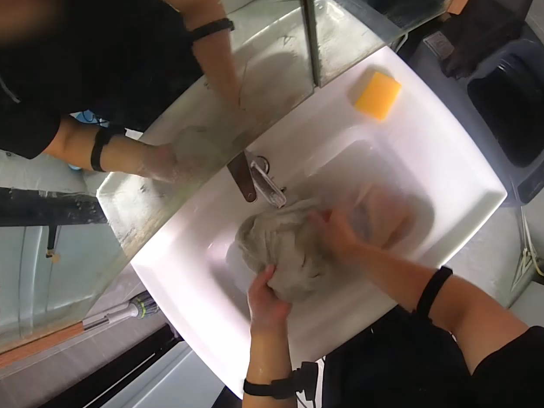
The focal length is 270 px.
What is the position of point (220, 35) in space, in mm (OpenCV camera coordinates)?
(-109, -324, 439)

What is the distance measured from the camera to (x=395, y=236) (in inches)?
22.43

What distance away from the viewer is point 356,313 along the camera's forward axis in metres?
0.52

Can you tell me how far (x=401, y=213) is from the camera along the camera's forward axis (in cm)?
55.6

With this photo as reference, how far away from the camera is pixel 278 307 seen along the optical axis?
40.1 centimetres

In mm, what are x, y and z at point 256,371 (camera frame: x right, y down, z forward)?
(-34, 275, 376)

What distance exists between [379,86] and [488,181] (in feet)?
1.08

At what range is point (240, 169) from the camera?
1.303 feet

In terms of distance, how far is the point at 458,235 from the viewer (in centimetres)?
46.7

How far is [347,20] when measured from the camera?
520mm

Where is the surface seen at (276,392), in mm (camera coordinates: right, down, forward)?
(-2, 304, 352)

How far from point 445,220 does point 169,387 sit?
1.04 m

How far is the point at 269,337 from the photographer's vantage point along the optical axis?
395 mm

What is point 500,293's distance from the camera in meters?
1.15

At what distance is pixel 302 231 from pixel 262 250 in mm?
168
